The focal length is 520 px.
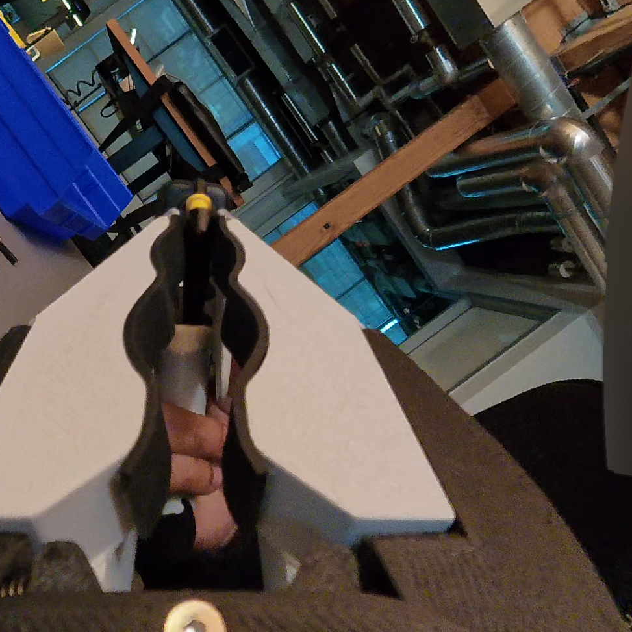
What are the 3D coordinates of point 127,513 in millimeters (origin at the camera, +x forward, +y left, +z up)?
(68, 26, -26)

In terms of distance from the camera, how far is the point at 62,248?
1.816ft

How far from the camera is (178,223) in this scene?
0.403ft

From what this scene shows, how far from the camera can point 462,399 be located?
10.732ft

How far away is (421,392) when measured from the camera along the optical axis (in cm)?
8.9

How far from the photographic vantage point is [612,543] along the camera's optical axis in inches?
10.24

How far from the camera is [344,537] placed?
0.068 m

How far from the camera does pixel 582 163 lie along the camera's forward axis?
2645 millimetres

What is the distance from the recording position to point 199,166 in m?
1.729

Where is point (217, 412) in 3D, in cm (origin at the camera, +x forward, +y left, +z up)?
(25.1, 5.0, -4.5)

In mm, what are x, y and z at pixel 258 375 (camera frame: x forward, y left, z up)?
(86, 10, -9)

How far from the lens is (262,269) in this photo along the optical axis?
111mm
